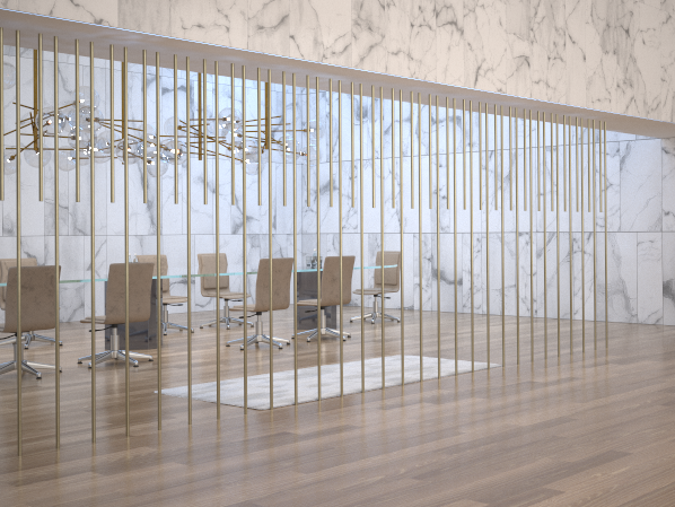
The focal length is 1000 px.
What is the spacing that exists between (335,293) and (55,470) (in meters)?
6.48

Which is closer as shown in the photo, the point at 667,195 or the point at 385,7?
the point at 385,7

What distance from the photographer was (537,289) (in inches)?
573

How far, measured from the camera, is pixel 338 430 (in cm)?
647

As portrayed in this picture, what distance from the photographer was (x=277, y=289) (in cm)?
1115

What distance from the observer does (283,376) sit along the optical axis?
28.9 feet

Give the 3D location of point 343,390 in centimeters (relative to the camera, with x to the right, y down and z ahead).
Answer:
(5, 108, 794)

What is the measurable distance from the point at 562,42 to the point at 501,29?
3.33 ft

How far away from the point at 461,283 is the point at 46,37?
10.1 metres

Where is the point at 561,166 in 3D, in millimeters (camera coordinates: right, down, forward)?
(3226, -1251, 14218)

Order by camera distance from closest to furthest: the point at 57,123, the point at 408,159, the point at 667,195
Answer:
the point at 57,123, the point at 667,195, the point at 408,159

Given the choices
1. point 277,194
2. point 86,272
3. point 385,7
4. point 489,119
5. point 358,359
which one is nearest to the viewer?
point 385,7

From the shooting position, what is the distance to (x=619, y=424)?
21.3 ft

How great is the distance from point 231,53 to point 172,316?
9129 millimetres

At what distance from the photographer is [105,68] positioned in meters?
15.2

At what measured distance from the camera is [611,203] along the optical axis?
538 inches

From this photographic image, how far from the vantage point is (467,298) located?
609 inches

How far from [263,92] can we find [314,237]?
270cm

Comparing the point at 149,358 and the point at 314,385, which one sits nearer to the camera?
the point at 314,385

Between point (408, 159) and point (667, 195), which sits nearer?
point (667, 195)

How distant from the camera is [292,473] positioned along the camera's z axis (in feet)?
17.5

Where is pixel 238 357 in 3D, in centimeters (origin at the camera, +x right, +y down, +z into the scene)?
(-100, 106, 1036)

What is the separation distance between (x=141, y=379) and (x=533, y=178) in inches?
301
